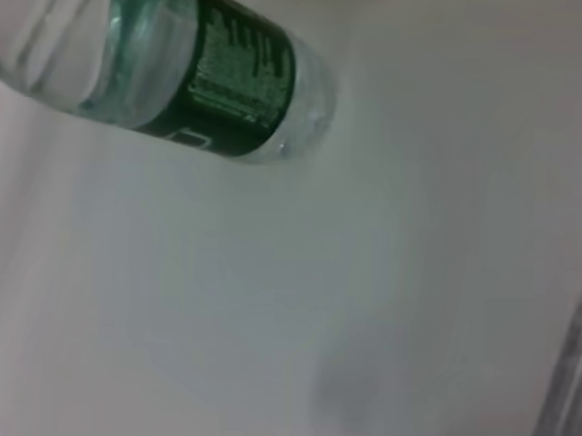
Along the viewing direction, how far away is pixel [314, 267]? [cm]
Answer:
I'd say 26.0 cm.
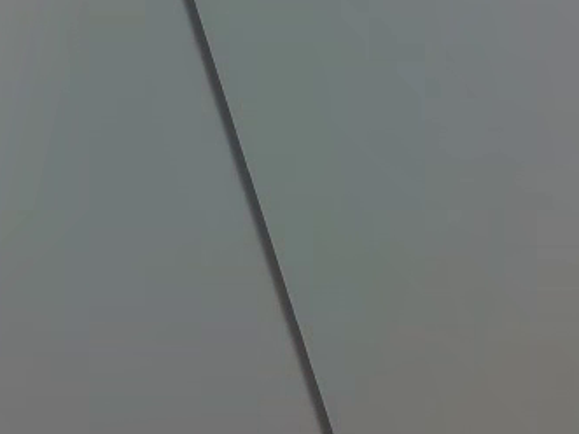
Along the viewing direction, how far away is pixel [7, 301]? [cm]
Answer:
I'd say 48.7 cm.
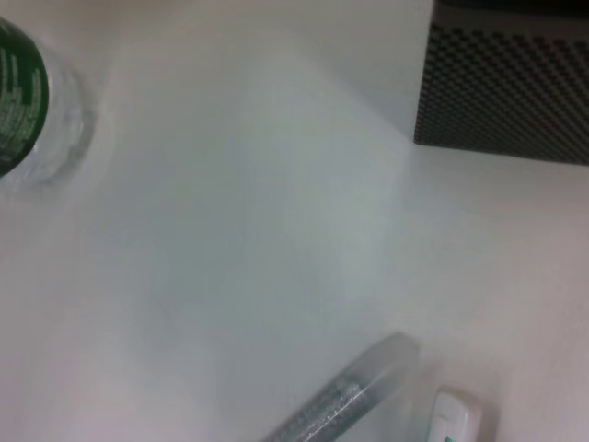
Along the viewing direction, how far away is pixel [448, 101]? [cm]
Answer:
I'd say 13.4 cm.
